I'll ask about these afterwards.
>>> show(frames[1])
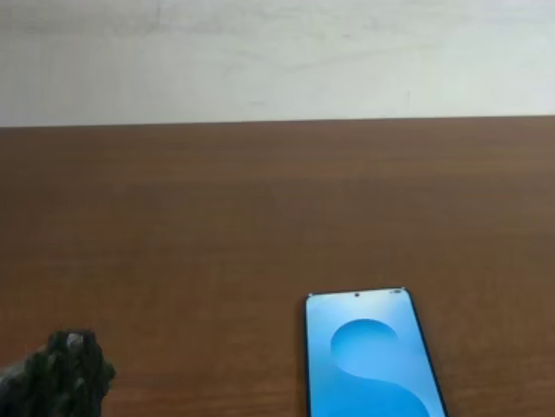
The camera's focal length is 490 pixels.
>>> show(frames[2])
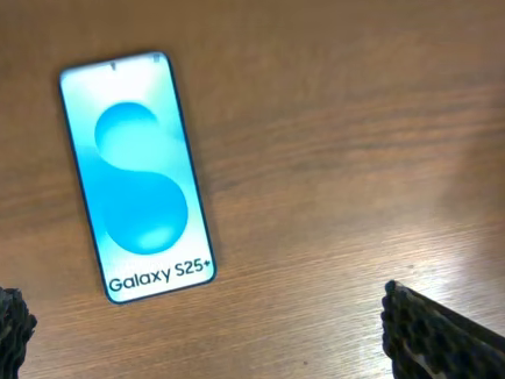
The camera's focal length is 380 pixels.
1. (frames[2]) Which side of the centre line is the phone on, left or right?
left
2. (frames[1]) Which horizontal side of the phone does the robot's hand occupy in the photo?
left
